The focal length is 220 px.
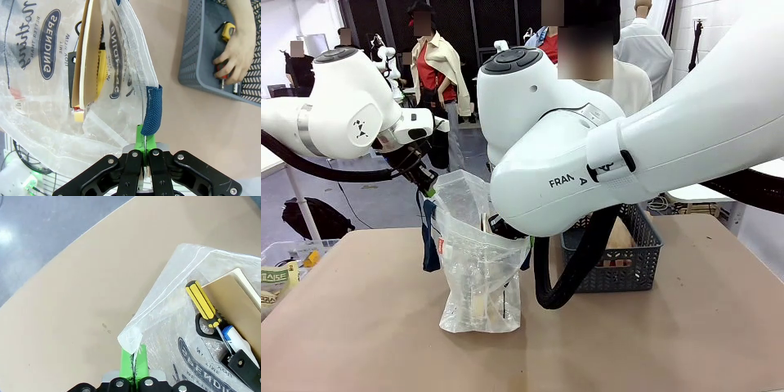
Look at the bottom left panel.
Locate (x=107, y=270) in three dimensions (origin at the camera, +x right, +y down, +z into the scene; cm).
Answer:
(-4.3, -4.3, 39.2)

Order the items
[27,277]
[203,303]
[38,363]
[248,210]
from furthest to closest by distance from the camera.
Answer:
[27,277] > [38,363] > [248,210] > [203,303]

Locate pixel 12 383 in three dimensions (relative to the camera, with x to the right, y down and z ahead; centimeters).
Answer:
(-27.1, 19.9, 41.5)

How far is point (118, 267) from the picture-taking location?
389 mm

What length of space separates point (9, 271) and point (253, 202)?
5.247 ft

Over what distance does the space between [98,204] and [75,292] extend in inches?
45.35

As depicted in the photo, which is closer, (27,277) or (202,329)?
(202,329)

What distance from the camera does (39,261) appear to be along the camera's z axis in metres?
1.42

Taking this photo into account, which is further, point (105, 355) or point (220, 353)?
point (105, 355)

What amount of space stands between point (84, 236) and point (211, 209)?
0.808ft

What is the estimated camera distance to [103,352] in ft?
1.26

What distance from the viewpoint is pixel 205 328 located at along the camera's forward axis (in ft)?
0.98

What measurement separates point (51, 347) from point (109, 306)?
147 millimetres

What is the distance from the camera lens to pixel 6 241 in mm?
1488

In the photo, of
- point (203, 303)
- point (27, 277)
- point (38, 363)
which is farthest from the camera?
point (27, 277)

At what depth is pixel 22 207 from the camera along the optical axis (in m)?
1.49

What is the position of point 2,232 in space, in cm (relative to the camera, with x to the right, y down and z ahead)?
(-103.3, -51.3, 150.5)

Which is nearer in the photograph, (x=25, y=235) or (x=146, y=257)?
(x=146, y=257)

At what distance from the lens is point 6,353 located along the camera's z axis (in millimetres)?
421

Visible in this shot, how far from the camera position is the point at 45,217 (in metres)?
1.44

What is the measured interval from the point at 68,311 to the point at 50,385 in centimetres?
16.1

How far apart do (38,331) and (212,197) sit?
0.43 m

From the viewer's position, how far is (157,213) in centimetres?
38.2
